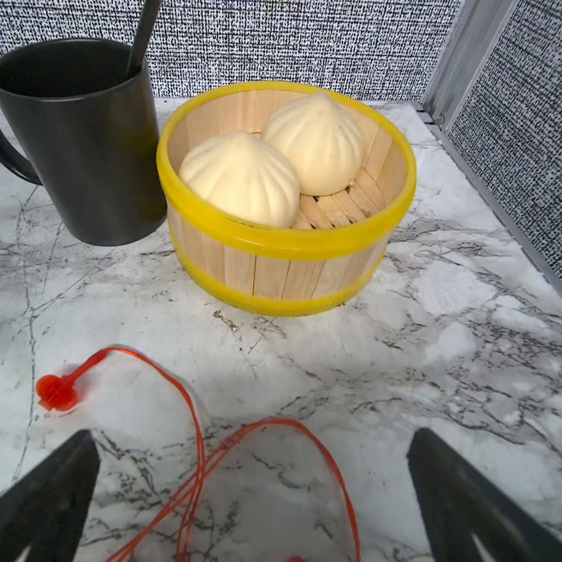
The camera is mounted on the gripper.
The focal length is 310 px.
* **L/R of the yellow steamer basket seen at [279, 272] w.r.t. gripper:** right
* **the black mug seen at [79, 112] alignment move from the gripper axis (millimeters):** left 89 / up 85
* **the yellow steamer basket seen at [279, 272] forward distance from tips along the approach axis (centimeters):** 8.8
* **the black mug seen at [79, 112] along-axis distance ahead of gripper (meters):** 0.111
